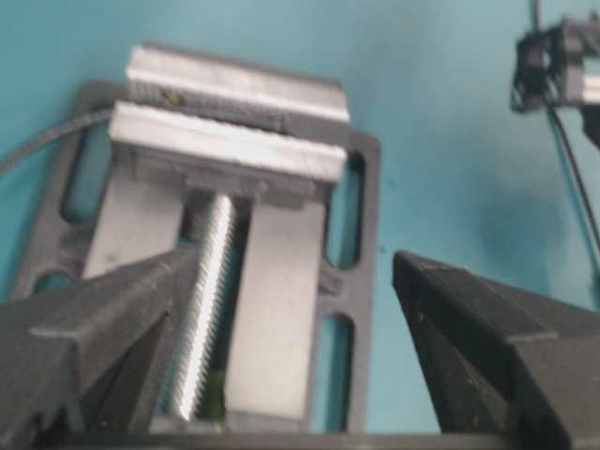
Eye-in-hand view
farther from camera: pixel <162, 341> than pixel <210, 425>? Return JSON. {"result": false}
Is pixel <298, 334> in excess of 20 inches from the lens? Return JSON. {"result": false}
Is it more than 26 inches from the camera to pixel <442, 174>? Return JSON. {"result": false}
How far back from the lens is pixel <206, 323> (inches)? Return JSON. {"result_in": 8.9}
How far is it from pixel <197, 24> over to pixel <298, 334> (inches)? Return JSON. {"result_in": 7.6}
